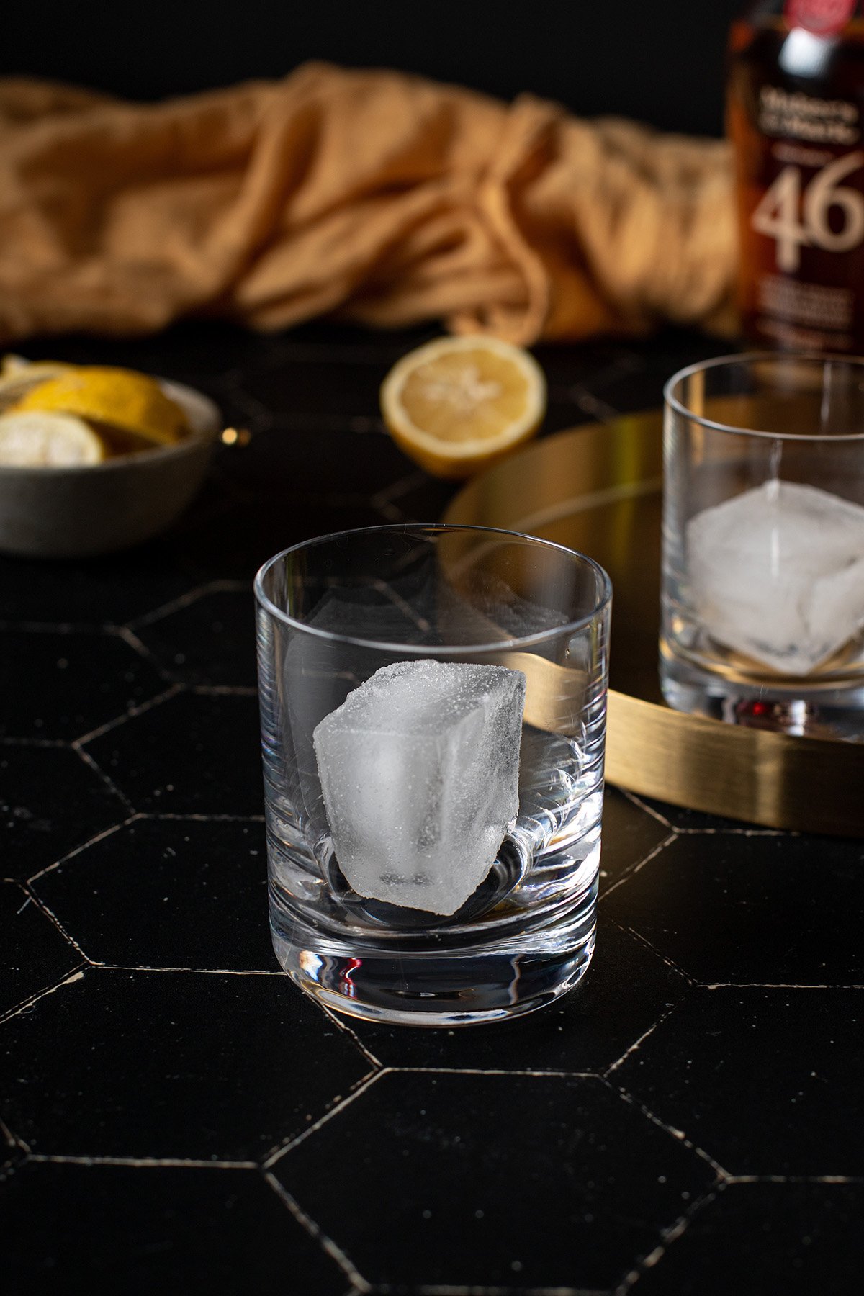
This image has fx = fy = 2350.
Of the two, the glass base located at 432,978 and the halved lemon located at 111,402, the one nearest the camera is the glass base.
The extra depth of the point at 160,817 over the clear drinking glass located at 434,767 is 13.3 cm.
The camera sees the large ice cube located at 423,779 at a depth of 55.3 cm.
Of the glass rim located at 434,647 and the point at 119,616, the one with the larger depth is the point at 119,616.
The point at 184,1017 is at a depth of 59.4 cm.
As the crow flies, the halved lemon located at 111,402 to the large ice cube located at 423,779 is 32.2 cm.
